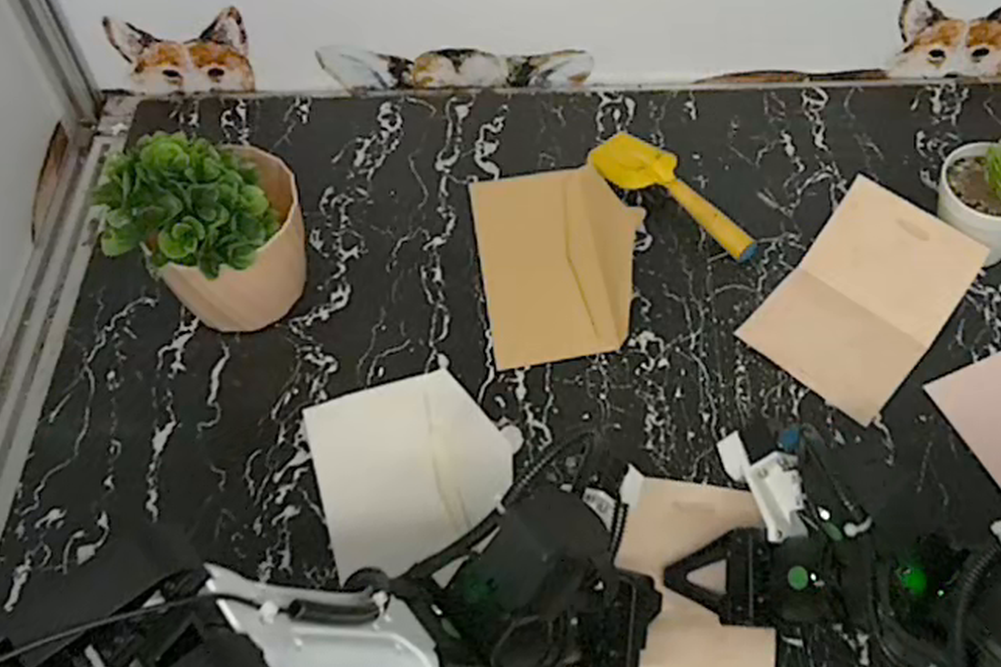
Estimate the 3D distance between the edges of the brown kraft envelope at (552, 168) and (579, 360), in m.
0.205
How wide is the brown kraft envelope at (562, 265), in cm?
14.8
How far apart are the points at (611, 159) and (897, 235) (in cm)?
28.8
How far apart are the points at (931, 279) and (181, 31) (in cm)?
79.3
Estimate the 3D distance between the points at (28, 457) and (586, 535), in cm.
53.9
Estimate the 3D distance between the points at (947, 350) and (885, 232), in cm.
12.2
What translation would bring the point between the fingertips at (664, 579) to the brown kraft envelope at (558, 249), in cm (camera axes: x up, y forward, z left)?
24.5, 20.5, 8.8
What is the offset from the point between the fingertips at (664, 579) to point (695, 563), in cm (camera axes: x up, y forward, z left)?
1.9, -2.3, -2.2
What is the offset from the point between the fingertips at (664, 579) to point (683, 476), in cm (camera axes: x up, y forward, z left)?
6.5, 5.9, -1.9
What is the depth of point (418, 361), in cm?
102.9
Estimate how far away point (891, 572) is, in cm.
73.6
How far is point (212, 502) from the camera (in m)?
0.949
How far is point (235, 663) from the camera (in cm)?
46.8
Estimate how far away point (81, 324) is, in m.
1.064
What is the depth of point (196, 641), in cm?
50.0
